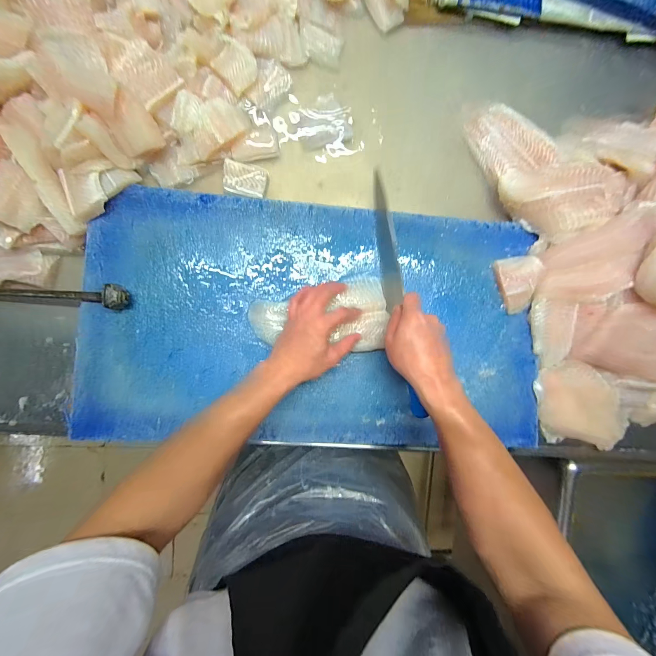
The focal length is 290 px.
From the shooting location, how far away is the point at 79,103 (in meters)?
0.377

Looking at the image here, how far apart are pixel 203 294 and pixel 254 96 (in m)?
0.317

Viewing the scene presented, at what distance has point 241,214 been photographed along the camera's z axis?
0.445m

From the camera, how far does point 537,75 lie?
501 millimetres

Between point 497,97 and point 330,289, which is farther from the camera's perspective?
point 497,97

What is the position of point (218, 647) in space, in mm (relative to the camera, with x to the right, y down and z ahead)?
(-63, 183, 164)

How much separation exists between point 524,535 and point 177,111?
0.670 meters

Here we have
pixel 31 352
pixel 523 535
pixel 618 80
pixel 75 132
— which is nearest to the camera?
pixel 523 535

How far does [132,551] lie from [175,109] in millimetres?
532

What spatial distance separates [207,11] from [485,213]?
51.2 cm

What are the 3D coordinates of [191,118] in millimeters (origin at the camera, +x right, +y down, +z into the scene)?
(-199, -304, 417)

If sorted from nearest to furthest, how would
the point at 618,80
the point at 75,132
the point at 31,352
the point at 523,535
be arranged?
the point at 523,535 → the point at 75,132 → the point at 31,352 → the point at 618,80

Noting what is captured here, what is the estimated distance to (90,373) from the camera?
412 mm

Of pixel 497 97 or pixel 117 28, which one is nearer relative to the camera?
pixel 117 28

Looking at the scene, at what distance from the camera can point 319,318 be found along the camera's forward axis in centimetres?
38.1

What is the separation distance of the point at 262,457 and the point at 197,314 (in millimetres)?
257

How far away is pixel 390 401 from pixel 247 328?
0.834ft

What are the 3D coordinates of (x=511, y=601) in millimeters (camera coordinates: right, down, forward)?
(175, 261, 274)

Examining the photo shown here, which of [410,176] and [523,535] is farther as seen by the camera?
[410,176]

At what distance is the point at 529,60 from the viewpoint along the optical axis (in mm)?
496

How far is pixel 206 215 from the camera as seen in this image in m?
0.439

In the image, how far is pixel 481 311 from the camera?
0.480m

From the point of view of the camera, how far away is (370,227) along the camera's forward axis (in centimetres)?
46.2
